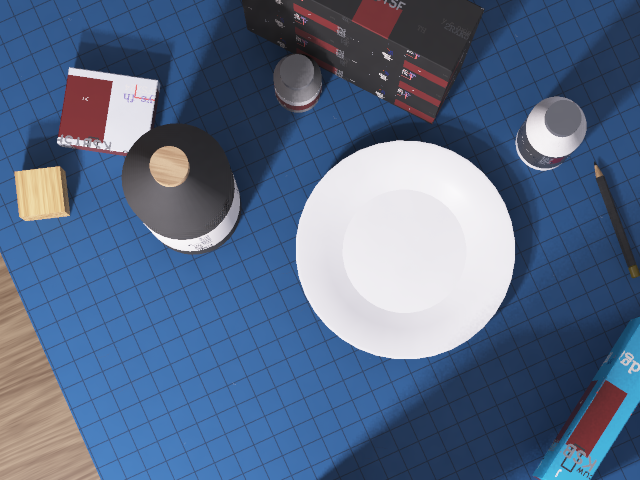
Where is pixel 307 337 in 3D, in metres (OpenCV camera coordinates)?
(-0.011, 0.089, 1.887)

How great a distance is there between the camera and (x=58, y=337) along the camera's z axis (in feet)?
6.192

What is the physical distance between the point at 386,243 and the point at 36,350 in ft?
2.449

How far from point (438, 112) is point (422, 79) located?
0.652 ft

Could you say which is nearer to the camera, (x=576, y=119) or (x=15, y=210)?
(x=576, y=119)

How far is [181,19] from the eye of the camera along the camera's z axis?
6.276ft

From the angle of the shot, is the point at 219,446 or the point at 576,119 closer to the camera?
the point at 576,119

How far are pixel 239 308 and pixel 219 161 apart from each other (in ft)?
0.874

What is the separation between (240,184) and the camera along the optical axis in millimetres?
1900

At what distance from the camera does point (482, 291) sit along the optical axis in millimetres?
1877

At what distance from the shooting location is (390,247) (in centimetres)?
189.0

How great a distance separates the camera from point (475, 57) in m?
1.910

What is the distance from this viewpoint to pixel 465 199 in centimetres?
188.8

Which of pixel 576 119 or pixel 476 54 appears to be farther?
pixel 476 54

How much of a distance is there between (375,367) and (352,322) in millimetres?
48

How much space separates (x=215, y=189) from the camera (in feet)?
5.406

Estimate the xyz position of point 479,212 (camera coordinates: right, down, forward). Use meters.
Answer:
(0.145, -0.025, 1.885)
